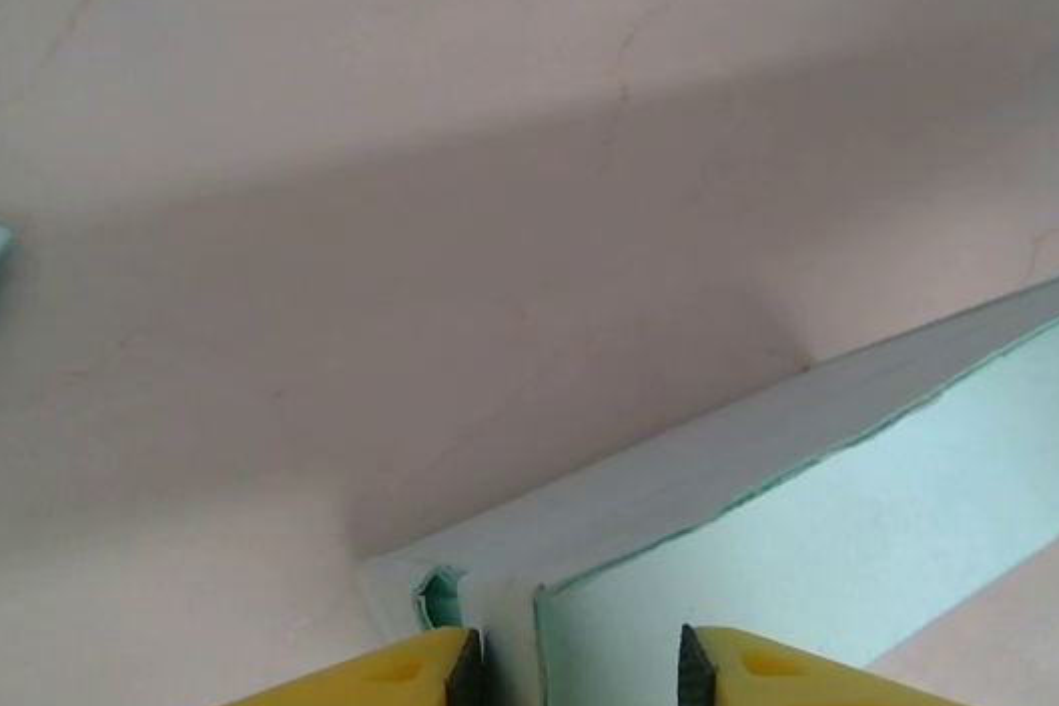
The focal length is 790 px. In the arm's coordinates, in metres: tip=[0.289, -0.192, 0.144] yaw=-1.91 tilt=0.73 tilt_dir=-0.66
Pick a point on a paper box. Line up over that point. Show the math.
Paper box: at (821, 514)
Where the gripper would land: (564, 656)
Offset right in the picture ≈ 0.047 m
Offset up in the picture ≈ 0.019 m
Picture right, in the arm's axes = (cos(yaw), sin(yaw)) = (cos(-1.91), sin(-1.91)) = (-0.333, -0.943)
Picture up, in the arm's axes = (-sin(yaw), cos(yaw)) = (0.943, -0.333)
Move = offset right * picture right + offset up * picture up = 0.047 * (-0.333, -0.943) + 0.019 * (0.943, -0.333) = (0.002, -0.051) m
Goal = tip + move = (0.289, -0.192) + (0.002, -0.051) = (0.291, -0.243) m
Length of the move = sqrt(0.002^2 + (-0.051)^2) = 0.051 m
Already lined up (within 0.02 m)? 0.051 >= 0.02, so no
